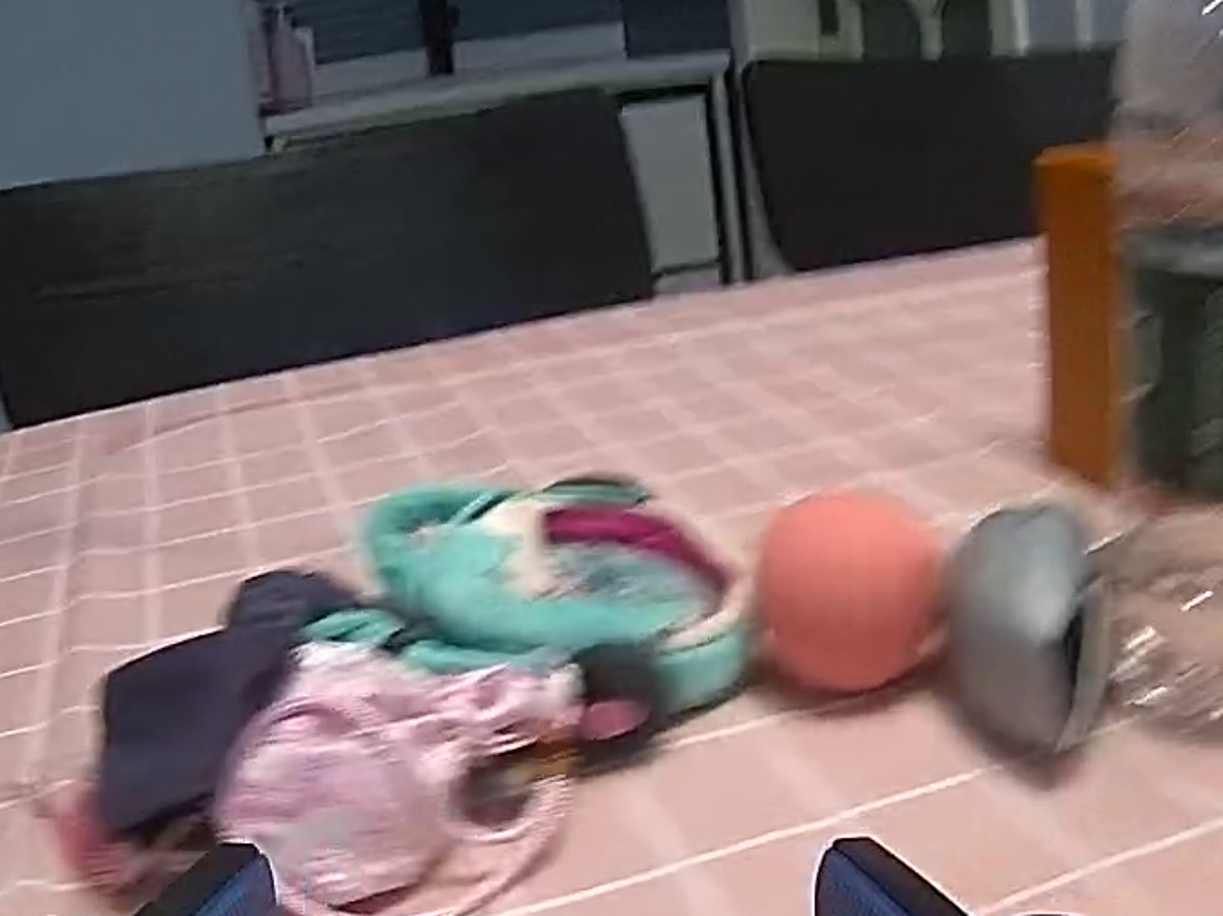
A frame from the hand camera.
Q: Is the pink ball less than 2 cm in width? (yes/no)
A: no
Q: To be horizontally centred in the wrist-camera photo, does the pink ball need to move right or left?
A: left
